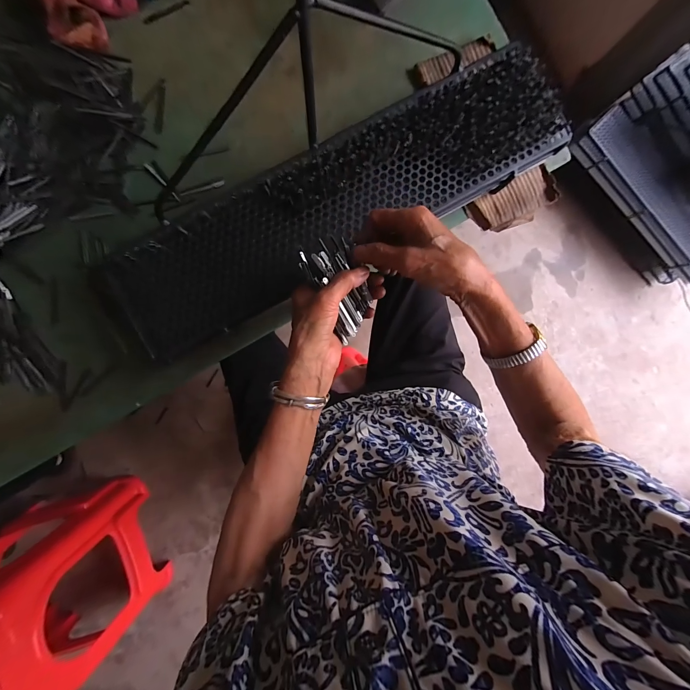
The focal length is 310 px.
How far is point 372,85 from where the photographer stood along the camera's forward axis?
0.462 metres

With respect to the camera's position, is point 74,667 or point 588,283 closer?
point 74,667

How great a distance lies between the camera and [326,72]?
453 mm

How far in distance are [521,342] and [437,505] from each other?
0.609 feet

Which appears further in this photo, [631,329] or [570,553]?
[631,329]

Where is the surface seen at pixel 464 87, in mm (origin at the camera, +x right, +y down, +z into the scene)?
(146, -314, 376)

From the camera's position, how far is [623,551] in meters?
0.190

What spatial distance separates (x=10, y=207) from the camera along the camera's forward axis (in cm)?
40.1

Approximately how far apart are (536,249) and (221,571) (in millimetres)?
1260

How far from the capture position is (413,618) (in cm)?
17.9

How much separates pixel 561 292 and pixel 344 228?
3.557 ft

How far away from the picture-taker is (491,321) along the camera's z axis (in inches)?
12.40

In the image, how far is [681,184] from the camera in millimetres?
1028

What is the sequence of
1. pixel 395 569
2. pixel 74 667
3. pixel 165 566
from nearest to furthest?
pixel 395 569 → pixel 74 667 → pixel 165 566

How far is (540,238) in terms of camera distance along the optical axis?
1130 mm

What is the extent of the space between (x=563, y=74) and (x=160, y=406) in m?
1.799

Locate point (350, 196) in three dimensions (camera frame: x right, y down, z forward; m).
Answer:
(0.007, -0.187, 0.386)

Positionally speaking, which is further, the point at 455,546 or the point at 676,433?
the point at 676,433

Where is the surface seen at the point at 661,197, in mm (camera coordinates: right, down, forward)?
(1128, -527, 1098)

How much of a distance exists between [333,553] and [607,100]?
145.0cm

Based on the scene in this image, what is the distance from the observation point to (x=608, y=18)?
93.3cm

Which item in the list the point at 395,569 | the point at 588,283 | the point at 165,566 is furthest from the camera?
the point at 588,283

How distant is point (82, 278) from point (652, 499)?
24.90 inches
